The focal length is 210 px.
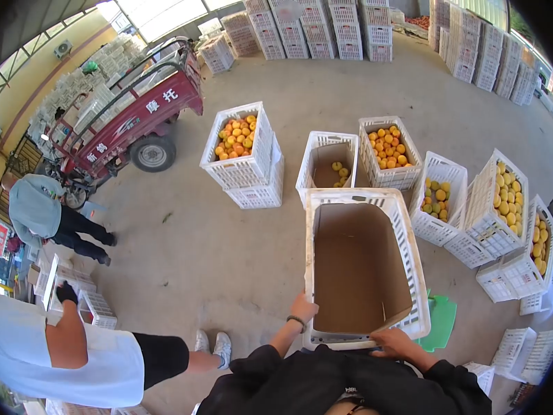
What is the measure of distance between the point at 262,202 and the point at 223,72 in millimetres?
2632

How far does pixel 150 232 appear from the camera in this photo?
1.79 m

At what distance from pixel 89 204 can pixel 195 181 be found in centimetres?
196.6

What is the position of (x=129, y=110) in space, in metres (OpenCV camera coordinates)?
(-1.275, -0.871, 1.385)

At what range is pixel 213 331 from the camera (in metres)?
1.22

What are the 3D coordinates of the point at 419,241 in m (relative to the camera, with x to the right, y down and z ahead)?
(0.992, 0.221, 1.204)

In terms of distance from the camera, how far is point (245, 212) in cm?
160.3

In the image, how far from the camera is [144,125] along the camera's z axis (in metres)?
1.54

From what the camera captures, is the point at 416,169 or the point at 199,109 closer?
the point at 416,169

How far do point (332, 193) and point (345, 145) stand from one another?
83.0cm

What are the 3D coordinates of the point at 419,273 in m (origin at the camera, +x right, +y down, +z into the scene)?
(0.405, 0.180, 0.478)

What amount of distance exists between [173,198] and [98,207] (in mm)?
1480

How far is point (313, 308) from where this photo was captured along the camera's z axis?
0.45m

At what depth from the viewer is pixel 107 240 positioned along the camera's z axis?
1743 mm

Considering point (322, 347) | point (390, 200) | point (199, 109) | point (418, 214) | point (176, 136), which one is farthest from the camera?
point (176, 136)

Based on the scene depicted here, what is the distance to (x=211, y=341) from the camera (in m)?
1.16

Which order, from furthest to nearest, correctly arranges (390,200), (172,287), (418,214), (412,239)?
(172,287), (418,214), (390,200), (412,239)

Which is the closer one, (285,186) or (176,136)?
(285,186)

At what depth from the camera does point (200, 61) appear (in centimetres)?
303.8

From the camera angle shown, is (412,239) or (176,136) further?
(176,136)

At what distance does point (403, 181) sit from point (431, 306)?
32.45 inches

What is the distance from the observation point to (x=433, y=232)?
1.06 m

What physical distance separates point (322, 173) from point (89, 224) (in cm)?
237.1
